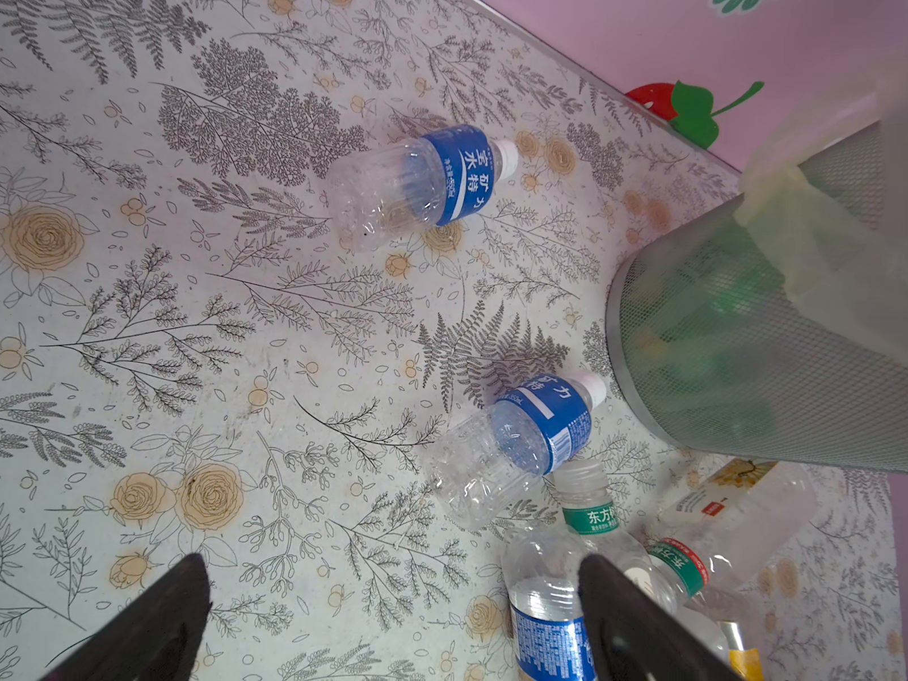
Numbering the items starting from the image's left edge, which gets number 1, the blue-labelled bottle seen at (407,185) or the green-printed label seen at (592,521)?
the blue-labelled bottle
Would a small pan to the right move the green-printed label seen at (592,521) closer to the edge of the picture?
no
